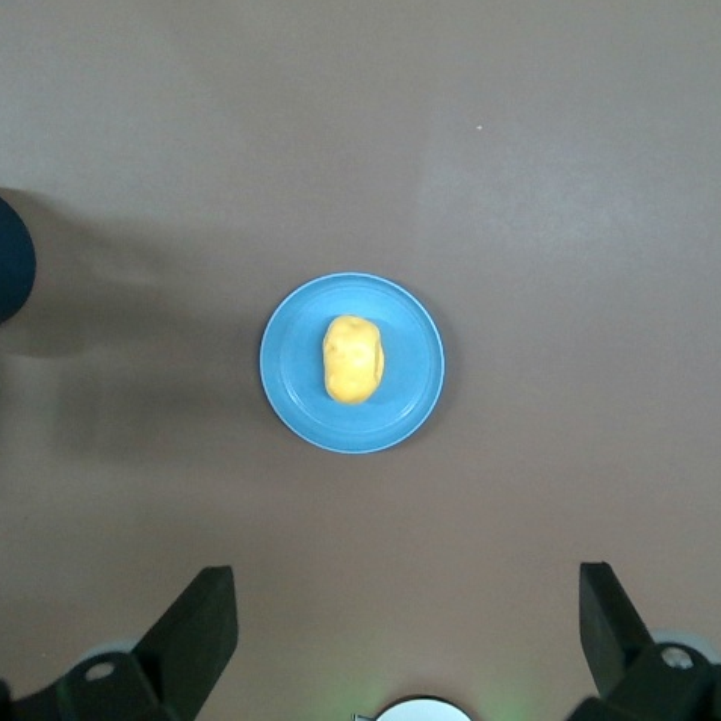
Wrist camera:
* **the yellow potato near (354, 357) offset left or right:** 79 mm left
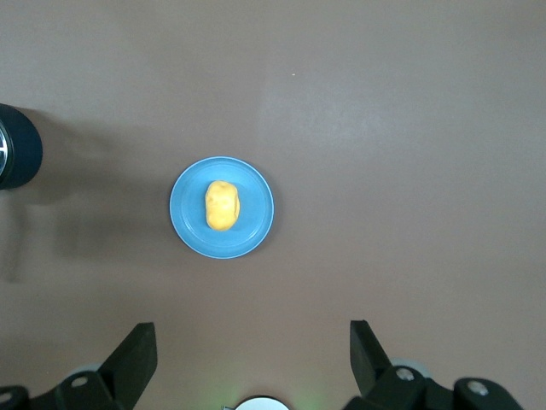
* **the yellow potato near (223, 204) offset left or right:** 79 mm left
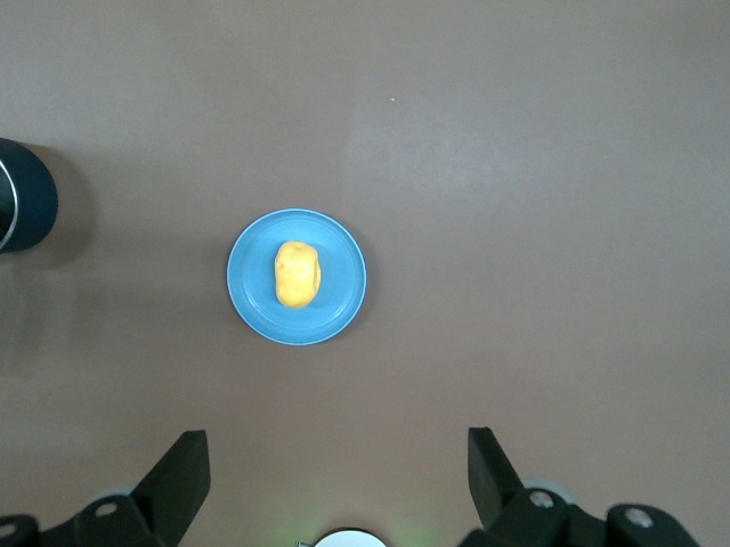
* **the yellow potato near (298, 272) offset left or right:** 79 mm left
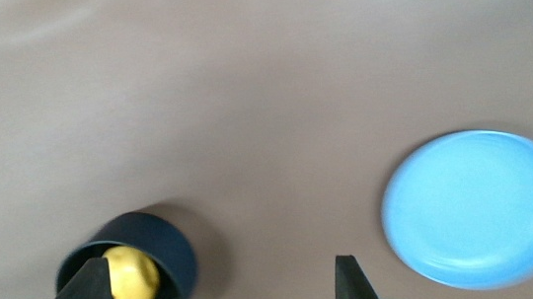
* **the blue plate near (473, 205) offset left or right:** 285 mm right
